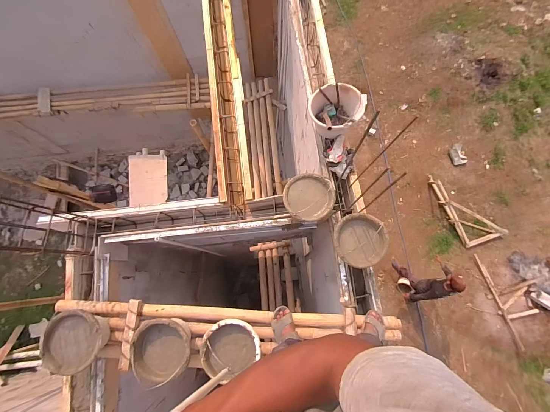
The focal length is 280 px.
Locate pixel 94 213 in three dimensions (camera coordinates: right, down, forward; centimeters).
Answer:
(-99.6, 4.3, 152.2)

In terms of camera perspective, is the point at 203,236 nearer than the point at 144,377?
No

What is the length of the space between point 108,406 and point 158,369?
19.00 inches

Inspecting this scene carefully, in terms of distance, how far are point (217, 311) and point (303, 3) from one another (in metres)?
2.18

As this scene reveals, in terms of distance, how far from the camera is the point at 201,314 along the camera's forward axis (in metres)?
1.35

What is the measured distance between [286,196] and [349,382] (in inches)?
44.97

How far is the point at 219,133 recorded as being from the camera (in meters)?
1.64

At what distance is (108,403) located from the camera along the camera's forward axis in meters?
1.38

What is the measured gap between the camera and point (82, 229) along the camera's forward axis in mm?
1506

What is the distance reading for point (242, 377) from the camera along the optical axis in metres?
0.38

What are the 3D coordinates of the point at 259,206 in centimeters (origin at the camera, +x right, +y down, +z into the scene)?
(-9.5, 0.1, 168.7)

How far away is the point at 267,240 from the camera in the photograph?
291.2cm

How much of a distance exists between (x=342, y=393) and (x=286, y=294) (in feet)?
8.60

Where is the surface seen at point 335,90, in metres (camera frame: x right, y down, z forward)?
(0.329, -0.630, 1.495)

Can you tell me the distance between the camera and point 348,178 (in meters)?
1.54

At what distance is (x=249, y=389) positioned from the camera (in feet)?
1.21

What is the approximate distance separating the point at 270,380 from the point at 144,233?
141.0 centimetres

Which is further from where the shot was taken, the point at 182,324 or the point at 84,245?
the point at 84,245

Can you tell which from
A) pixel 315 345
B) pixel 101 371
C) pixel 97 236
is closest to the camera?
pixel 315 345

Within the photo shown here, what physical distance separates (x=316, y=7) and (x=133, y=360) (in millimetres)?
2328

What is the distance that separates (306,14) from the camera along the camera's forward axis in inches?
80.16

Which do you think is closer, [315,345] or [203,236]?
[315,345]

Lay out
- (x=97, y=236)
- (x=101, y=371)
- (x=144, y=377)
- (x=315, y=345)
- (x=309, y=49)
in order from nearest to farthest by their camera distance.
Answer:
1. (x=315, y=345)
2. (x=144, y=377)
3. (x=101, y=371)
4. (x=97, y=236)
5. (x=309, y=49)
